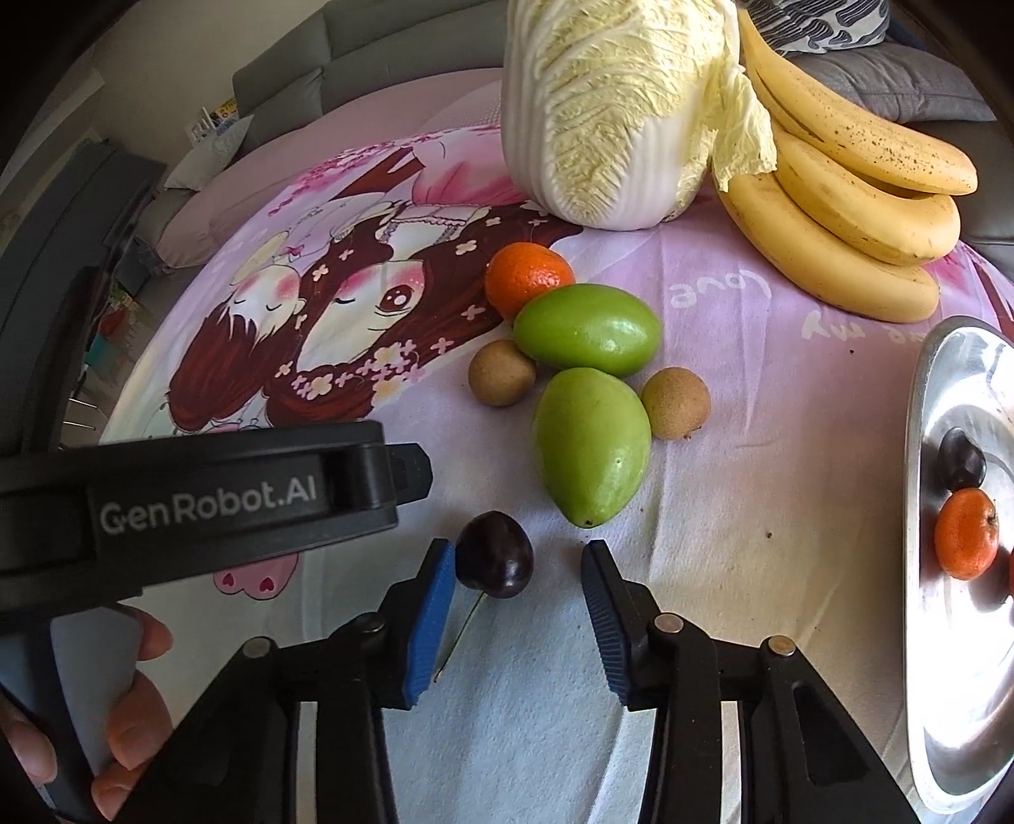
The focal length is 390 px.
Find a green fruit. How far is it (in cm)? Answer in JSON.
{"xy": [593, 430], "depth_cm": 11.0}
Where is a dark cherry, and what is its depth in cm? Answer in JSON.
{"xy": [494, 559], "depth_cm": 11.2}
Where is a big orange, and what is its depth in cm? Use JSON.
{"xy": [523, 270], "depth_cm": 14.9}
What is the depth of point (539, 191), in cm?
17.2
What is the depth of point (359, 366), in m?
0.186
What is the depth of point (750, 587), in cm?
10.6
